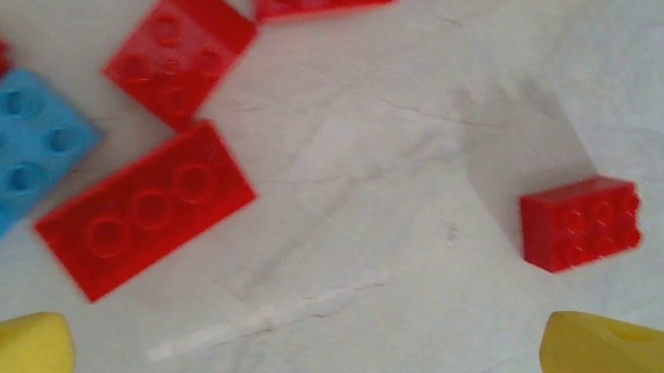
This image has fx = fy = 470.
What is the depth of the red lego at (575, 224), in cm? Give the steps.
Real span ≈ 5.1 cm
Edge pixels: (523, 238), (639, 207)
Span in the image = √((639 - 523)² + (238 - 207)²) = 120 px
Distance from the camera = focal length · real span / span in the image = 470 · 5.1 / 120 = 20.0 cm
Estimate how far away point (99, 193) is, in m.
0.147
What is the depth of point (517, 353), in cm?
22.5
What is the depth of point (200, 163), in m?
0.153
